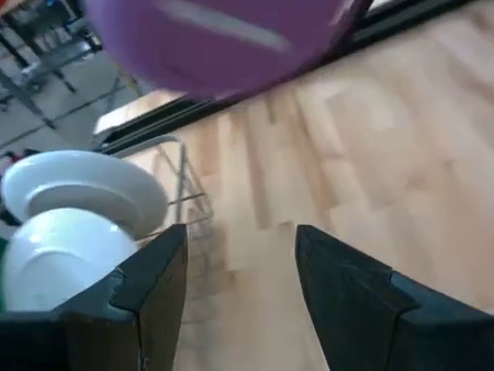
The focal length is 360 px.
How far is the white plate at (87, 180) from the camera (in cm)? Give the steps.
Real span ≈ 18.8 cm
Opposite edges: (2, 178), (166, 202)
Apparent span = √((166 - 2)² + (202 - 178)²) = 166 px
Distance = focal length · real span / apparent span = 360 · 18.8 / 166 = 40.8 cm
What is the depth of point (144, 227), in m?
0.448
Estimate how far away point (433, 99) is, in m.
0.440
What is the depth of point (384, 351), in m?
0.062
